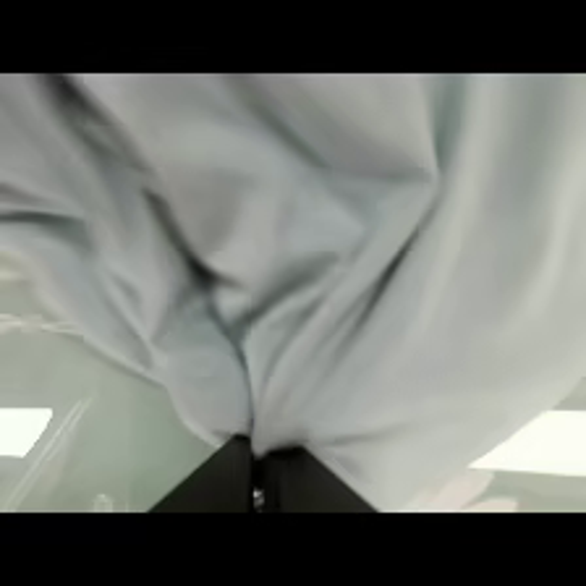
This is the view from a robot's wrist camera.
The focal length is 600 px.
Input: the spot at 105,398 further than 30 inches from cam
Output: no
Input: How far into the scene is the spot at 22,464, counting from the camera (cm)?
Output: 29 centimetres
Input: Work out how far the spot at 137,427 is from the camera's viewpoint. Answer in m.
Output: 0.27 metres
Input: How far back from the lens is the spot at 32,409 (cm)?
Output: 27 centimetres
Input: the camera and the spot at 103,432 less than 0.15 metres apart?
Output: no
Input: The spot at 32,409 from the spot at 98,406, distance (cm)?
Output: 3 centimetres
